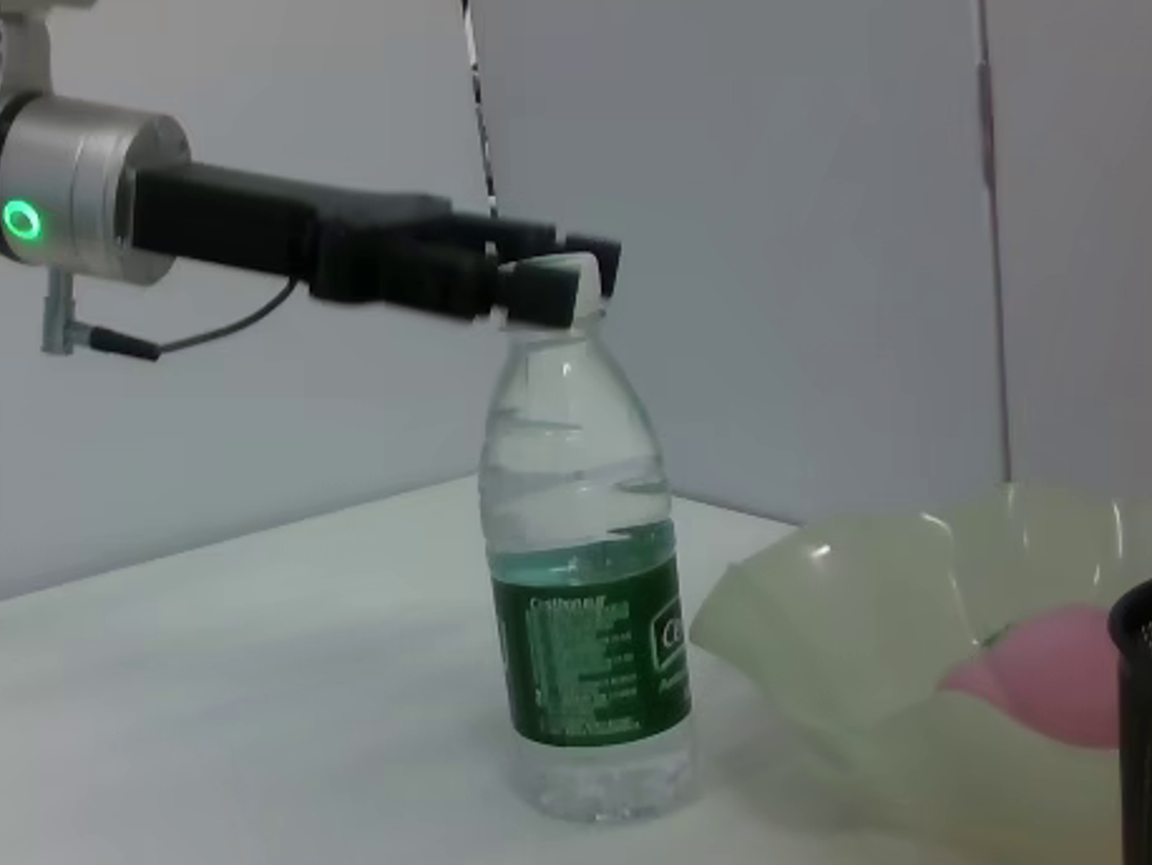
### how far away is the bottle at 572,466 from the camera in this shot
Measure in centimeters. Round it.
45 centimeters

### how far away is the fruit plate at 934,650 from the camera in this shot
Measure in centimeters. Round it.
55 centimeters

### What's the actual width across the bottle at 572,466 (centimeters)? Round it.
6 centimeters

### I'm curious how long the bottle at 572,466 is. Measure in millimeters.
155 millimeters

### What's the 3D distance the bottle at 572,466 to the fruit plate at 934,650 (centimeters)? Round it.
18 centimeters

